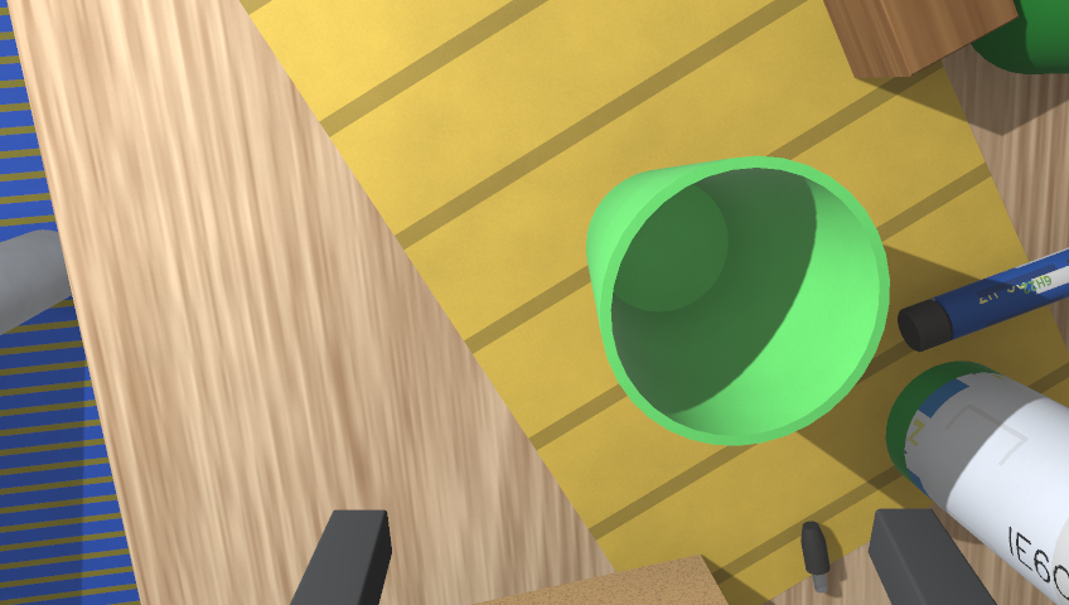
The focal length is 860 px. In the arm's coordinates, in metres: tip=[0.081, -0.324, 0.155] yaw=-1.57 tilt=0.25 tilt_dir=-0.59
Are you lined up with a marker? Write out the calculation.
Marker: at (986, 301)
Where the gripper would land: (527, 295)
Error right in the picture ≈ 0.171 m
Error up in the picture ≈ -0.006 m
Picture right, in the arm's axes = (cos(yaw), sin(yaw)) = (cos(-1.57), sin(-1.57)) = (0.001, -1.000)
Picture up, in the arm's axes = (-sin(yaw), cos(yaw)) = (1.000, 0.001)
Move = error right × picture right + error up × picture up = 0.171 × (0.001, -1.000) + (-0.006) × (1.000, 0.001) = (-0.006, -0.171) m
Goal = tip + move = (0.081, -0.324) + (-0.006, -0.171) = (0.075, -0.495) m
Length of the move = √((-0.006)² + (-0.171)²) = 0.171 m
Lined up (within 0.02 m)? 0.171 ≥ 0.02, so no
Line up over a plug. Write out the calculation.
Plug: at (816, 555)
Where the gripper would land: (527, 295)
Error right in the picture ≈ 0.115 m
Error up in the picture ≈ -0.112 m
Picture right, in the arm's axes = (cos(yaw), sin(yaw)) = (cos(-1.57), sin(-1.57)) = (0.001, -1.000)
Picture up, in the arm's axes = (-sin(yaw), cos(yaw)) = (1.000, 0.001)
Move = error right × picture right + error up × picture up = 0.115 × (0.001, -1.000) + (-0.112) × (1.000, 0.001) = (-0.112, -0.115) m
Goal = tip + move = (0.081, -0.324) + (-0.112, -0.115) = (-0.031, -0.439) m
Length of the move = √((-0.112)² + (-0.115)²) = 0.161 m
Already lined up (within 0.02 m)? 0.161 ≥ 0.02, so no
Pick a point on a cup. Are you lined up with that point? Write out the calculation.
Cup: at (736, 295)
Where the gripper would land: (527, 295)
Error right in the picture ≈ 0.073 m
Error up in the picture ≈ 0.002 m
Picture right, in the arm's axes = (cos(yaw), sin(yaw)) = (cos(-1.57), sin(-1.57)) = (0.001, -1.000)
Picture up, in the arm's axes = (-sin(yaw), cos(yaw)) = (1.000, 0.001)
Move = error right × picture right + error up × picture up = 0.073 × (0.001, -1.000) + 0.002 × (1.000, 0.001) = (0.002, -0.073) m
Goal = tip + move = (0.081, -0.324) + (0.002, -0.073) = (0.083, -0.397) m
Length of the move = √(0.002² + (-0.073)²) = 0.073 m
Lined up (within 0.02 m)? 0.073 ≥ 0.02, so no
